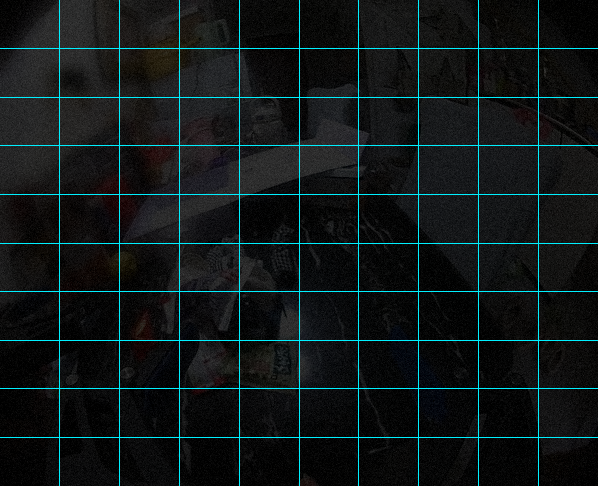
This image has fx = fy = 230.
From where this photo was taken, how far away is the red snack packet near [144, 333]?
22.3 cm
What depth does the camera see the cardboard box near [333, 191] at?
38.4 cm
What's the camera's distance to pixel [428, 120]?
48.7 cm
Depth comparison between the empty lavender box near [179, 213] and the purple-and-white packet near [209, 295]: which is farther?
the empty lavender box
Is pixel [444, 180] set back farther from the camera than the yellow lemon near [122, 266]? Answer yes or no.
yes
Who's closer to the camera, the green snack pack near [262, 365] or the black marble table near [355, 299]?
the green snack pack
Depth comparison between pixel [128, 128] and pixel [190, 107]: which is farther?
pixel [190, 107]
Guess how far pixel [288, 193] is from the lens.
47.2 cm
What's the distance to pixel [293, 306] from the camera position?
26.5 cm
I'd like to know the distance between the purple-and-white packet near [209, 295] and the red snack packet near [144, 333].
12.4 cm
